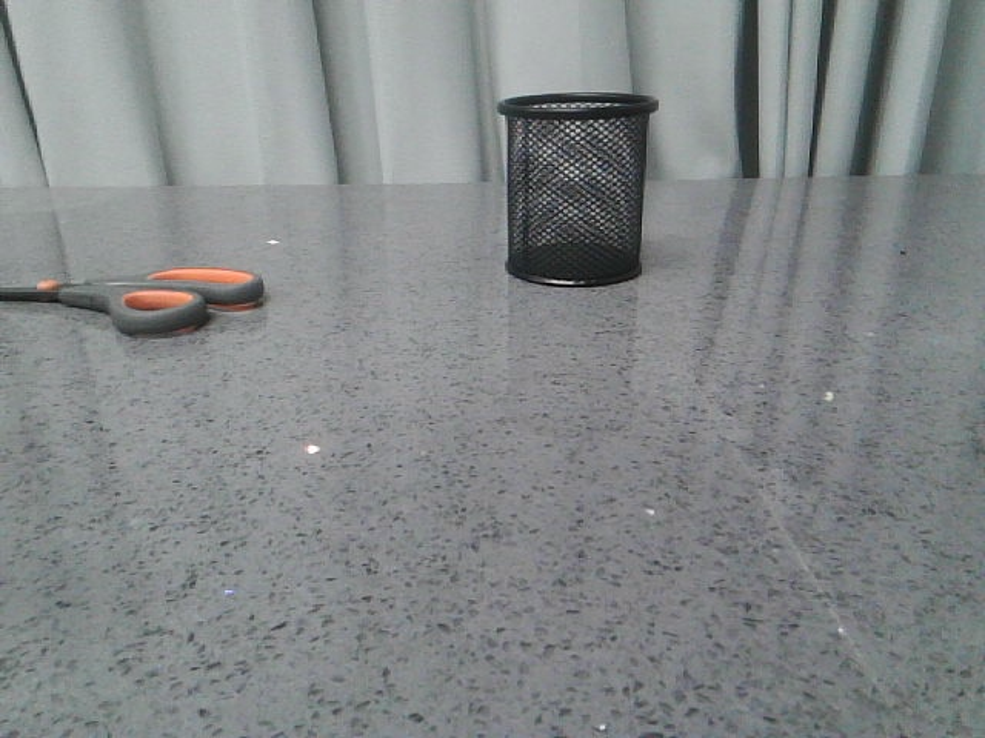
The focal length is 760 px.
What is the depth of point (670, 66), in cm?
71.2
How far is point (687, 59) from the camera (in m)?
0.71
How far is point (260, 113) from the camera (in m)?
0.68
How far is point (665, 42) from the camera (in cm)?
70.6
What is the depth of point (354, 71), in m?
0.71
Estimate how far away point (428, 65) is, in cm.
66.5
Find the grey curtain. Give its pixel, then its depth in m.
(191, 91), 0.715 m
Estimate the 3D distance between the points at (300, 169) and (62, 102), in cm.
21.3
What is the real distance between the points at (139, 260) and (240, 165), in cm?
13.5
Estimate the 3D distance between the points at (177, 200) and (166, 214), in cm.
3.3
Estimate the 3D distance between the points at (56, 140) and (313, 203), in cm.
23.3
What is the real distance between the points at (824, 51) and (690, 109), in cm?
13.2
